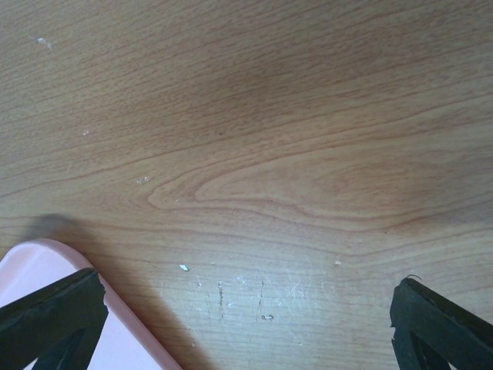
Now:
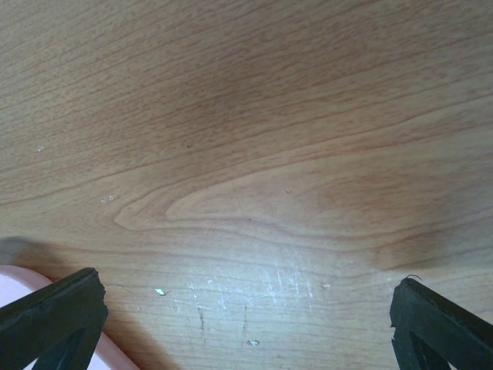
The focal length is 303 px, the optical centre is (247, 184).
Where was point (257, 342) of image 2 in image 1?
[271, 317]
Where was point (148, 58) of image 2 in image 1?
[191, 55]
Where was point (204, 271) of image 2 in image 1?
[227, 248]
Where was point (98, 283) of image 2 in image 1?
on the gripper
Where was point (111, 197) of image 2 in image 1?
[146, 178]
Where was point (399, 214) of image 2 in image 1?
[405, 198]
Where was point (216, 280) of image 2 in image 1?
[237, 257]
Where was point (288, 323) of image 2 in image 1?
[301, 298]
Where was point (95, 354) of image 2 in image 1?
[121, 323]
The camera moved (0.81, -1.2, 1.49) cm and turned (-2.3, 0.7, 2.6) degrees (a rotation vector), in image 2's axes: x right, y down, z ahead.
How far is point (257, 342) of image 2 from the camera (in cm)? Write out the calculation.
In image 1: (271, 317)
Lens distortion: small
Without the rotation = (271, 317) rotated by (2.3, -0.7, -2.6) degrees = (273, 302)
Parallax in y = 302 - 342 = -40 px
Pixels from centre = 302 - 184 = 118 px
Depth = (focal length × move down - pixels from centre × move ahead) / parallax = (303 × (-1.2) - 118 × 1.49) / (-40) = (-363.6 - 175.82) / (-40) = -539.42 / (-40) = 13.5 cm
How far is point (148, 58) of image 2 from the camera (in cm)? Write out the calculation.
In image 1: (191, 55)
Lens distortion: small
Without the rotation = (191, 55) rotated by (2.3, -0.7, -2.6) degrees = (180, 43)
Parallax in x = 180 - 148 = 32 px
Pixels from centre = 180 - 247 = -67 px
Depth = (focal length × move right - pixels from centre × move ahead) / parallax = (303 × 0.81 - (-67) × 1.49) / 32 = (245.43 - (-99.83)) / 32 = 345.26 / 32 = 10.8 cm
